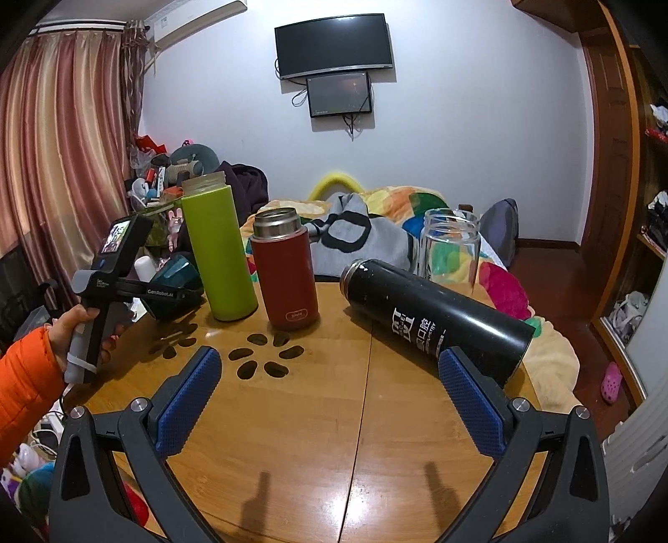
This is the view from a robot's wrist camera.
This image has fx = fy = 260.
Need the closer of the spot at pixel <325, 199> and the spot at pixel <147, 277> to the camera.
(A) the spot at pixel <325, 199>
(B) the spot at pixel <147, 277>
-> B
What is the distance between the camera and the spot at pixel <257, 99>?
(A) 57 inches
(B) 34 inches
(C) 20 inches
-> A
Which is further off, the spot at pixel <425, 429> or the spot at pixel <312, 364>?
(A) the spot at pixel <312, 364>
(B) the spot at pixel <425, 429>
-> A
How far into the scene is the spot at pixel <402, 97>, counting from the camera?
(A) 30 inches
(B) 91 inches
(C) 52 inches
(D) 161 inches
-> C
